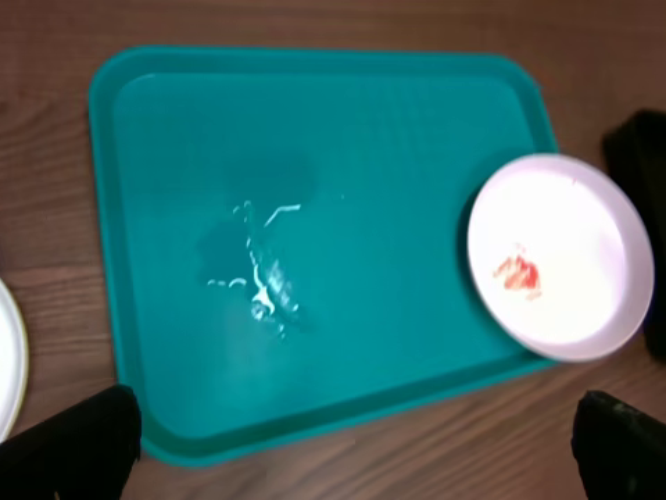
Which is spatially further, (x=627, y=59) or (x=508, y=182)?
(x=627, y=59)

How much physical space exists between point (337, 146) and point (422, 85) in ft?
0.379

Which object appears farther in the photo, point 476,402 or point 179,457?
point 476,402

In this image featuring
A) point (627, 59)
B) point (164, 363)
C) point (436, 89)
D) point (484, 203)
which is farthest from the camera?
point (627, 59)

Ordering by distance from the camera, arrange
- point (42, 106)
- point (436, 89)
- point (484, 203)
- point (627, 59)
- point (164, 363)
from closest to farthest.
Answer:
point (164, 363) < point (42, 106) < point (484, 203) < point (436, 89) < point (627, 59)

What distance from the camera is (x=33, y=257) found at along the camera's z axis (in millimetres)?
305

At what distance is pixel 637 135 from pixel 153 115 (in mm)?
457

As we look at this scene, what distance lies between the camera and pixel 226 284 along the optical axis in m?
0.333

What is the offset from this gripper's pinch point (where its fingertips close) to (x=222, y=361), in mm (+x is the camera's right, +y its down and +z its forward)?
(-81, 44, 224)

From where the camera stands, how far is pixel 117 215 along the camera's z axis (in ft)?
1.050

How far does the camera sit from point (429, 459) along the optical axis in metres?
0.343

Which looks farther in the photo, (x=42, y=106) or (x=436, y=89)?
(x=436, y=89)

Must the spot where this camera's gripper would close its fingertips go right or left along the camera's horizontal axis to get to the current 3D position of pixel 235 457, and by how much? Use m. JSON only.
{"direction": "left", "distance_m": 0.067}

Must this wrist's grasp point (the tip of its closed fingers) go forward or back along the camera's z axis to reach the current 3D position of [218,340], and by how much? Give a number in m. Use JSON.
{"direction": "forward", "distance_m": 0.226}

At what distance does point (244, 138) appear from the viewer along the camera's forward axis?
36.5cm

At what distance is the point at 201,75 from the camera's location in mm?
368

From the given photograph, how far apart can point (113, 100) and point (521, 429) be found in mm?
416

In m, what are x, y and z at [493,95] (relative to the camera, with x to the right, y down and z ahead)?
(0.165, -0.159, 0.453)

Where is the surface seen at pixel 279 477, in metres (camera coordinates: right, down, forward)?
(-0.037, 0.157, 0.312)

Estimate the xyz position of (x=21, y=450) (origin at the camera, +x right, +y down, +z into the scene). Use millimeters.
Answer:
(-45, 29, 67)

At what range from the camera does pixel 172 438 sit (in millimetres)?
296

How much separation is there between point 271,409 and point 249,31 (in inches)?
12.28

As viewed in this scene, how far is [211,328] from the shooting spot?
323mm

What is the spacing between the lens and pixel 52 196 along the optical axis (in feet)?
1.043

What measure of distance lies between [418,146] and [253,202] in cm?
16.2

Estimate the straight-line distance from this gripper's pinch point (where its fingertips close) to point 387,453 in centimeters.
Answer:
27.1

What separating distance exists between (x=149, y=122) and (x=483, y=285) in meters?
0.295
